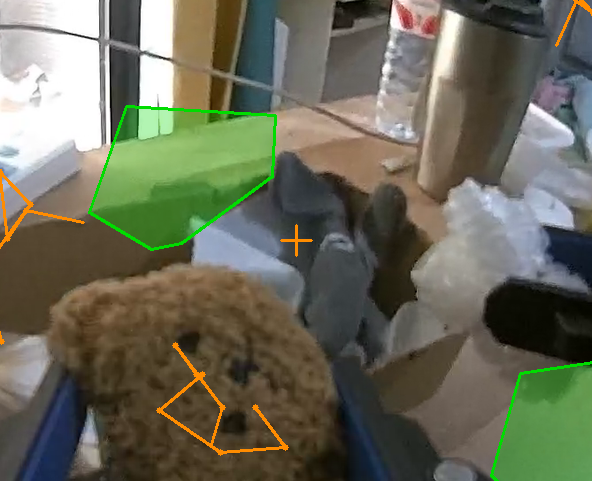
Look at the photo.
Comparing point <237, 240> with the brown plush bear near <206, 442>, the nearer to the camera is the brown plush bear near <206, 442>.
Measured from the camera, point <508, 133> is 38.8 centimetres away.
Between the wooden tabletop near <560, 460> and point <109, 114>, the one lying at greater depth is point <109, 114>.
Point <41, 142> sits 37.3 centimetres from the camera.
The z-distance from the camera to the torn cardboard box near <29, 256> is 22.8 centimetres.
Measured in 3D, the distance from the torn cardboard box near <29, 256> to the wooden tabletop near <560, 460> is 28.8 centimetres.
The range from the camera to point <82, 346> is 10.1 centimetres.
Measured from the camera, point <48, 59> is 183.7 centimetres away.
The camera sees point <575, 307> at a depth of 12.4 centimetres.
